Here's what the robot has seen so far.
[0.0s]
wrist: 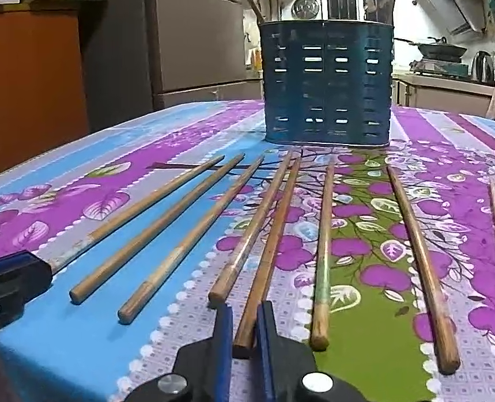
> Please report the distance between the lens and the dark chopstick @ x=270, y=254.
6.8 inches
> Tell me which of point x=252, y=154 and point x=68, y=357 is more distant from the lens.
point x=252, y=154
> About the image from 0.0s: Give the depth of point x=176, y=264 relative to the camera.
6.7 inches
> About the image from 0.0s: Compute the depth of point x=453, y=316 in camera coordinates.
4.8 inches
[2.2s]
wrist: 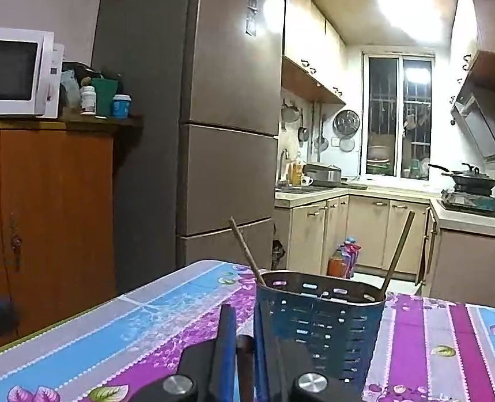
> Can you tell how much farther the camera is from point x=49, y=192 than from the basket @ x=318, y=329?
21.3 inches
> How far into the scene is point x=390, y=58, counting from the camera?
132.6 inches
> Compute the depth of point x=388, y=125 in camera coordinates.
137.4 inches
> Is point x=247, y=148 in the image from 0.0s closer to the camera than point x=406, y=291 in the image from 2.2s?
yes
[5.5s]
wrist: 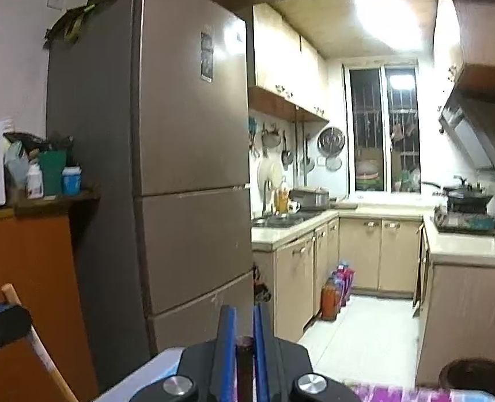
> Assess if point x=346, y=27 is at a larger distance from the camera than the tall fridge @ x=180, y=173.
yes
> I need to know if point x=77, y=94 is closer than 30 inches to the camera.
no
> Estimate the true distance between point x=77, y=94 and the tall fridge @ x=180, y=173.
19.5 inches
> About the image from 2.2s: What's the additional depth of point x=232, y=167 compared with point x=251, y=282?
17.6 inches
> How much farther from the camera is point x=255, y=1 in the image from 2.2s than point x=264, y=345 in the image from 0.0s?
44.6 inches
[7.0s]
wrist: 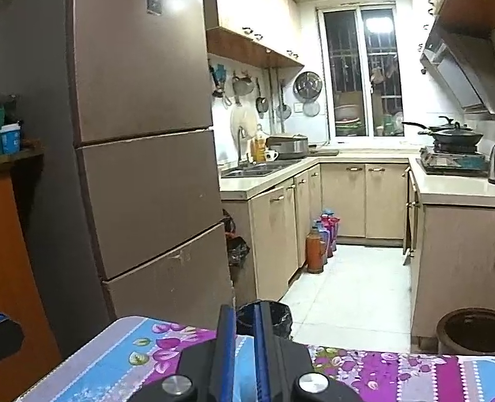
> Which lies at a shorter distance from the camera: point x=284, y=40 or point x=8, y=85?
point x=8, y=85
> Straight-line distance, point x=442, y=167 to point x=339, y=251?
53.2 inches
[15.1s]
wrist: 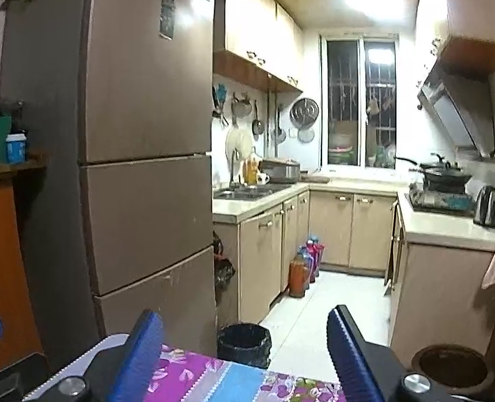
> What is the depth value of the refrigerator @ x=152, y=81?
37.9 inches
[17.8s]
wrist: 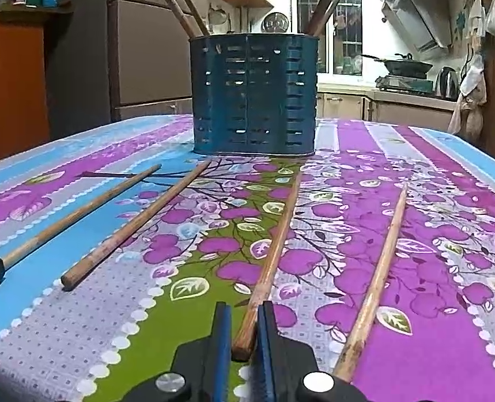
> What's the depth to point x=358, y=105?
117.7 inches
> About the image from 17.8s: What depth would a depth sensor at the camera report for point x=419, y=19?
81.8 inches
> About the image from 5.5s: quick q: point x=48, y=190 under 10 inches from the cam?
no
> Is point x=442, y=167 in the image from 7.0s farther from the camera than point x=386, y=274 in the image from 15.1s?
no
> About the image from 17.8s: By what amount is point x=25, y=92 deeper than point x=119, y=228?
26.9 inches
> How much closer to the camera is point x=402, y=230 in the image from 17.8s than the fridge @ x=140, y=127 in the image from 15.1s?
28.9 inches
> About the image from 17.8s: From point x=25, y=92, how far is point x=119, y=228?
38.5 inches
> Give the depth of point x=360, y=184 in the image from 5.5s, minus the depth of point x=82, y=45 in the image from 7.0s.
109.9 inches
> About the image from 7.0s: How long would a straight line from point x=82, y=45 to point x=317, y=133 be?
111.5 inches
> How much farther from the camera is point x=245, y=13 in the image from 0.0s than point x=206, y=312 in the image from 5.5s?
63.8 inches
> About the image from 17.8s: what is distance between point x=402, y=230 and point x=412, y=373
4.9 inches
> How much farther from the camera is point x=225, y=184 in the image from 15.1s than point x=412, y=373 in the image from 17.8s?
102.9 inches
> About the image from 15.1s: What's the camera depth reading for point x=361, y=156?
133.0 inches
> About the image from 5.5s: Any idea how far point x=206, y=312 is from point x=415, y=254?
89.0 inches
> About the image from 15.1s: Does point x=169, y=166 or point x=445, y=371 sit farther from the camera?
point x=445, y=371
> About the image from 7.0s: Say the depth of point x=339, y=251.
115.4 inches
